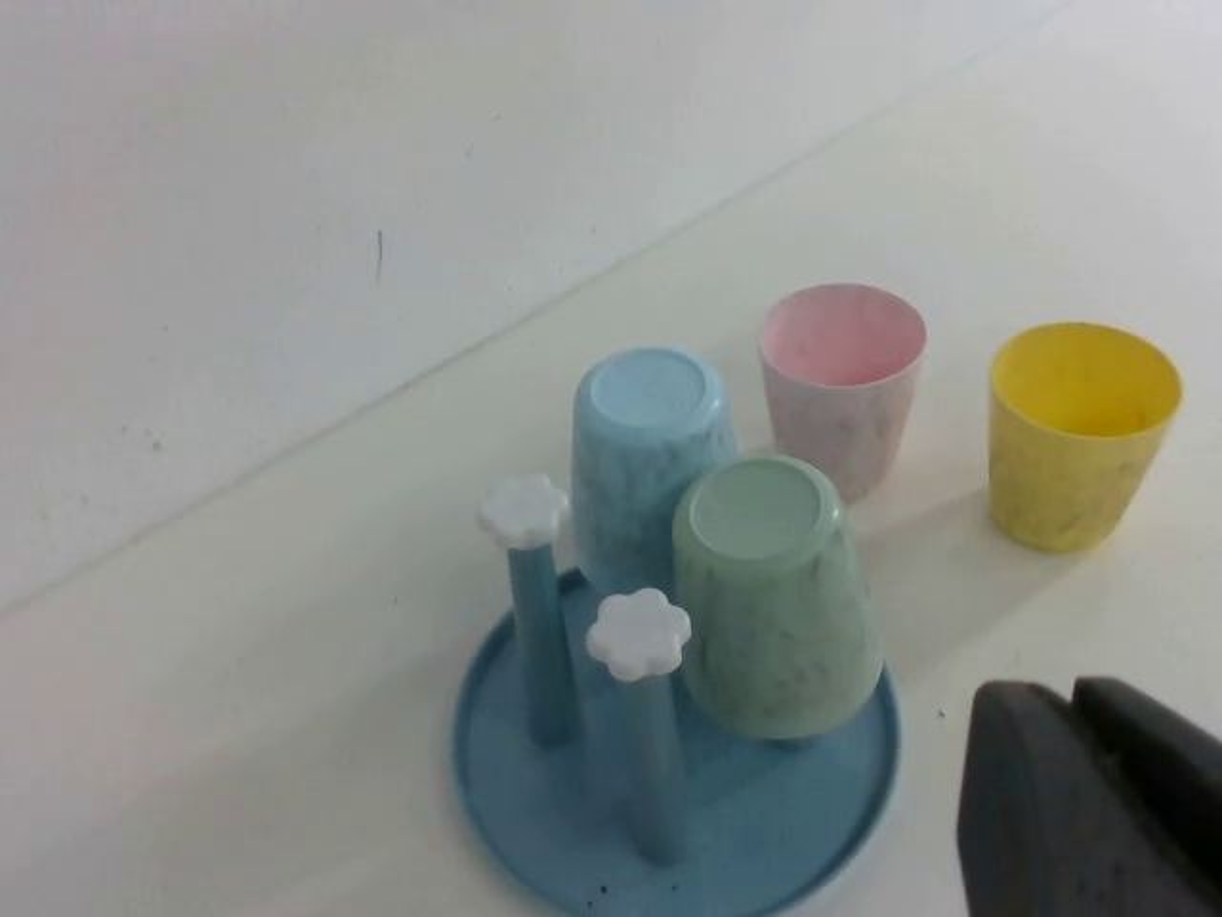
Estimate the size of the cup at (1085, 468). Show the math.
True size ~ 10.1 cm
Edge pixels: (1085, 323), (1085, 547)
Size in pixels = 547 - 323 = 224 px
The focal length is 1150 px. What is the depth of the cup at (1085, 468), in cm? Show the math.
Depth = focal length * true size / size in pixels = 1150 * 10.1 / 224 = 51.9 cm
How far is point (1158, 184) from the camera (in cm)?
72.5
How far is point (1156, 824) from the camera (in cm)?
8.4
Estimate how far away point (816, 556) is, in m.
0.373
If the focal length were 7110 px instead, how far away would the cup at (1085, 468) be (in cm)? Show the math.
Depth = focal length * true size / size in pixels = 7110 * 10.1 / 224 = 320.6 cm
